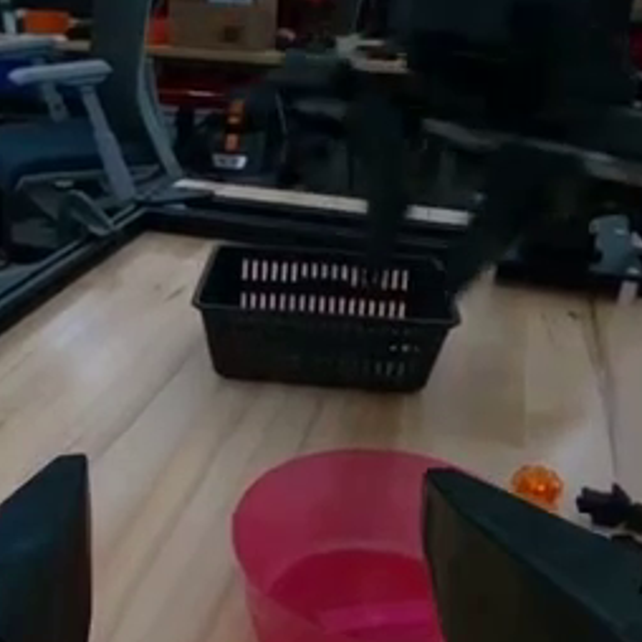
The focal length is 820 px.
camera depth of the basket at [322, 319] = 18.7 inches
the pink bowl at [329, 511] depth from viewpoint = 14.3 inches
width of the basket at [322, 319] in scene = 5.7 inches
